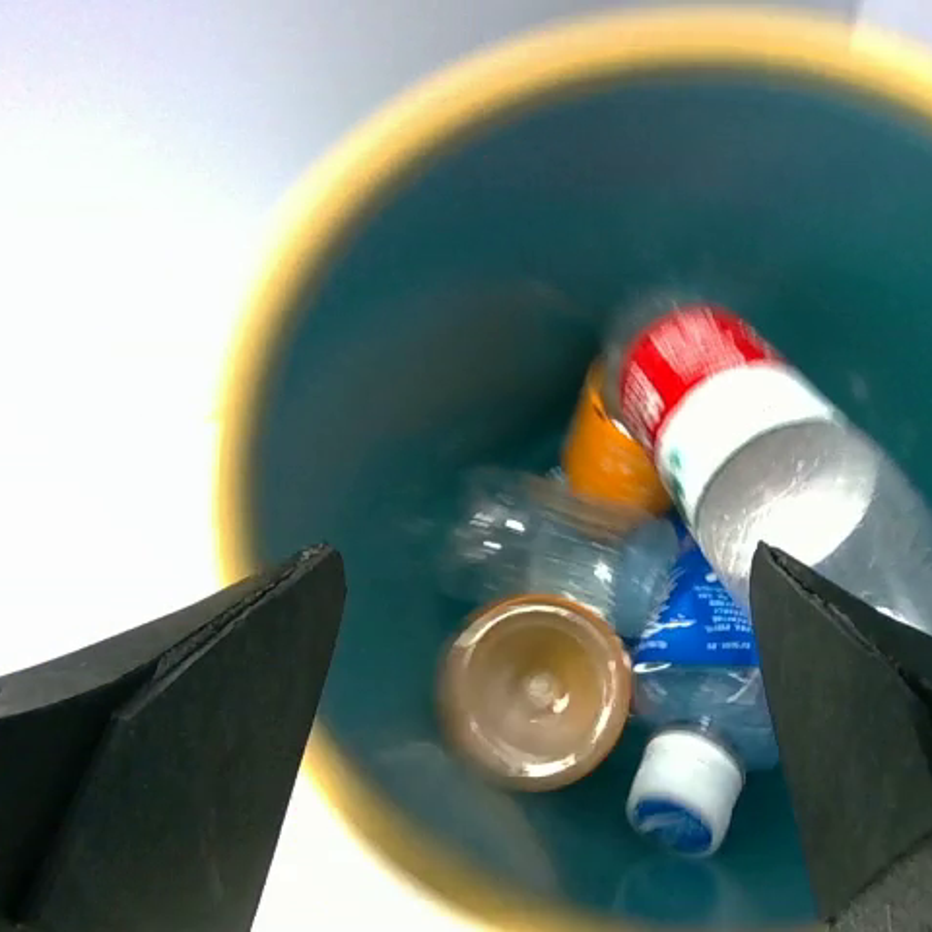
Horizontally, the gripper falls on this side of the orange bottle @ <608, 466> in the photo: left
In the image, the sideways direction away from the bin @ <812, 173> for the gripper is left.
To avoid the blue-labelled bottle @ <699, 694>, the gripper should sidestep left.
